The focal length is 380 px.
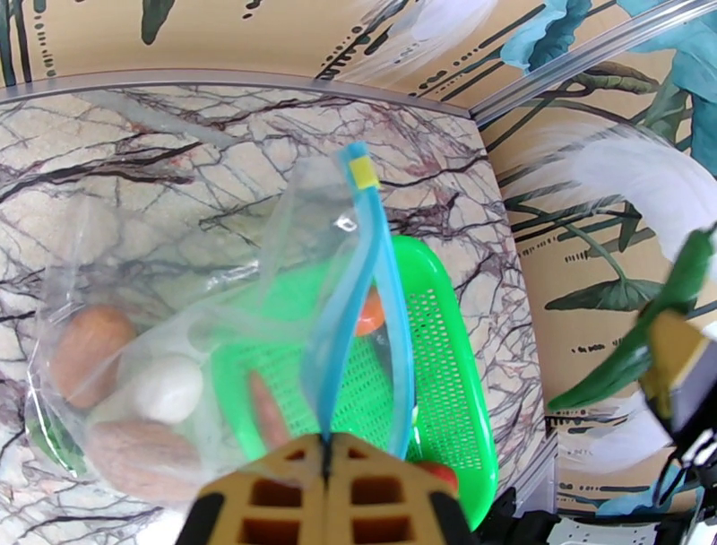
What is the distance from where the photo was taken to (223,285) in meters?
0.364

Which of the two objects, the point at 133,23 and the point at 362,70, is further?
the point at 362,70

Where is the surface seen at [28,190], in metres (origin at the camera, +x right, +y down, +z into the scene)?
(-0.304, -0.077, 0.267)

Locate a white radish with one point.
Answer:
[166, 390]

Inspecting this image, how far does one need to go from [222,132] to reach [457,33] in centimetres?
36.8

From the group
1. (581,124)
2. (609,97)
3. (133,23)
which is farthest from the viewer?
(581,124)

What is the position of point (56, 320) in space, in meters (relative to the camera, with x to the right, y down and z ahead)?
(-0.252, 0.048, 0.267)

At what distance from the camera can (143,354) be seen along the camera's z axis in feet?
0.955

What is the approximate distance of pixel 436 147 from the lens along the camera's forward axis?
612 mm

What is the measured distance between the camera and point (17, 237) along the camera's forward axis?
256 millimetres

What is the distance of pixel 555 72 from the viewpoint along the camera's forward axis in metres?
0.563

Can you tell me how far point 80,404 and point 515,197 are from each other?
0.821 m

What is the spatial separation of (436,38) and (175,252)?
17.98 inches

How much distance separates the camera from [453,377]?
1.319ft

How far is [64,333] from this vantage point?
265 mm

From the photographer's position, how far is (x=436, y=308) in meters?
0.394

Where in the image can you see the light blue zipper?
(360, 296)

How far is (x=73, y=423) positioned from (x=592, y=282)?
0.840m

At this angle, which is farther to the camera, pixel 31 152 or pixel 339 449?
pixel 31 152
